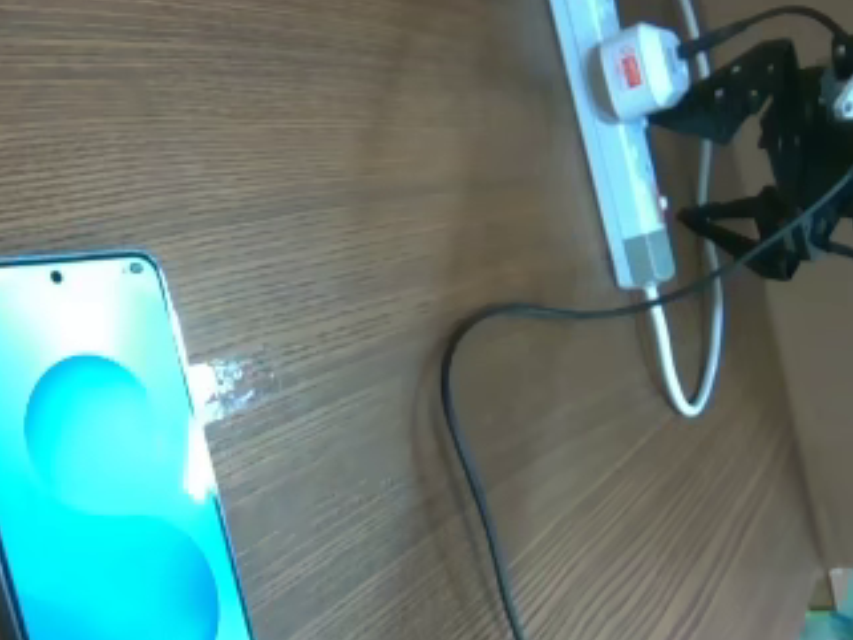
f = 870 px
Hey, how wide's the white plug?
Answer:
0.047 m
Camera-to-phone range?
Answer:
0.216 m
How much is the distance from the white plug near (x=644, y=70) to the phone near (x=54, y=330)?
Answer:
0.417 m
